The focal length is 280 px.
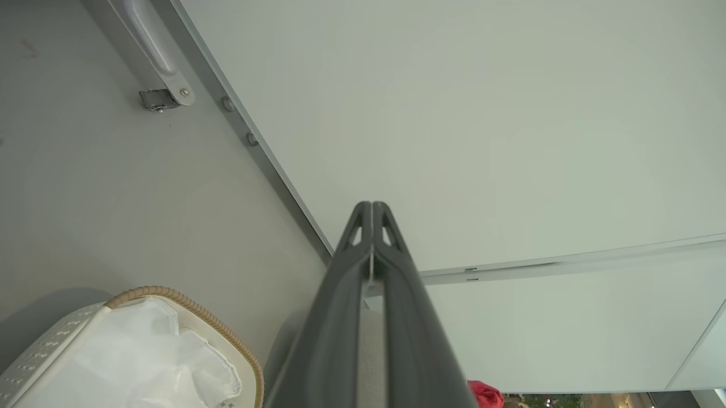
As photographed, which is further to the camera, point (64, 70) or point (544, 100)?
point (544, 100)

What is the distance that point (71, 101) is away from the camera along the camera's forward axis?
15.53 inches

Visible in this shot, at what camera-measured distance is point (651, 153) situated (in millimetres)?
544

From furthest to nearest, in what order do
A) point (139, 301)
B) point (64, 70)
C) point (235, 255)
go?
point (235, 255) → point (64, 70) → point (139, 301)

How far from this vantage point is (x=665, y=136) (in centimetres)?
51.8

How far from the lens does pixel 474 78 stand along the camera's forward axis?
20.63 inches

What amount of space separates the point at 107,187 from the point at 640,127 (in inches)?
37.99

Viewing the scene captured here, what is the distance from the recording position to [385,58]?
52.7 cm

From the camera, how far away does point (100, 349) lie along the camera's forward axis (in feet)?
1.06

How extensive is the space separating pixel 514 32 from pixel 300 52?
394 millimetres

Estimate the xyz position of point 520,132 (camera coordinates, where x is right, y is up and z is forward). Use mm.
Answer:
(329, 128, 574)

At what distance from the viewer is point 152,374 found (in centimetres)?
38.3

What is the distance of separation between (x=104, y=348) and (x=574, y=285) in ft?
3.63

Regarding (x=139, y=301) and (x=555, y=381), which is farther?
(x=555, y=381)

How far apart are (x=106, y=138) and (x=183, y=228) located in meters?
0.20

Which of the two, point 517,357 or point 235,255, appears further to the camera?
point 517,357

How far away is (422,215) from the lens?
0.75 metres

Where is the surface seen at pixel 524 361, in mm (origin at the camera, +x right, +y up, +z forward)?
(685, -714, 1139)

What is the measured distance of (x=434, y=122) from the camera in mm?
591

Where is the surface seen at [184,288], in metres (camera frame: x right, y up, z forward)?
(-0.337, -0.177, 0.504)

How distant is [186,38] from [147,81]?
0.18m

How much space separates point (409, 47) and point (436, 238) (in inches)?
20.04

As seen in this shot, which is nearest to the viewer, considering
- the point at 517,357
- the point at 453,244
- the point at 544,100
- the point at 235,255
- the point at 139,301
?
the point at 139,301
